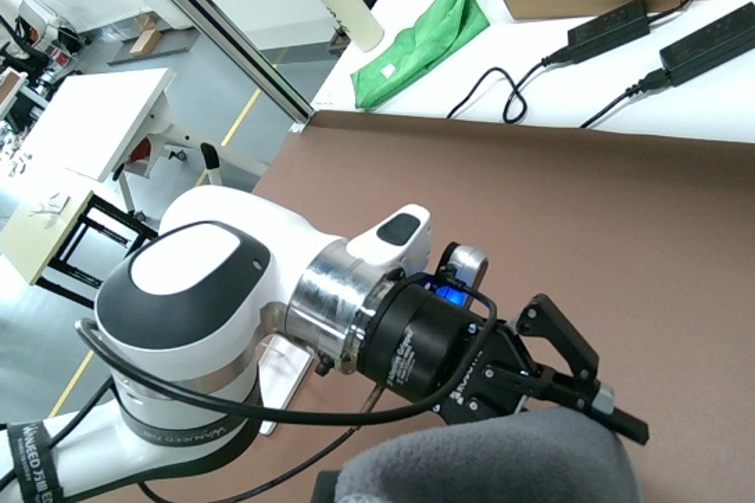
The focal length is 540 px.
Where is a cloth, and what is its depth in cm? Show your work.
Pixel: (455, 18)
Opposite edges: (355, 94), (475, 1)
Size in the image = sqrt((475 - 355)^2 + (94 - 1)^2) = 152 px
Actual size: about 27.6 cm
Depth = focal length * actual size / size in the image = 540 * 27.6 / 152 = 98.1 cm
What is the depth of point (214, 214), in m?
0.367
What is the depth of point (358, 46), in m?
1.137
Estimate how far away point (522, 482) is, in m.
0.175
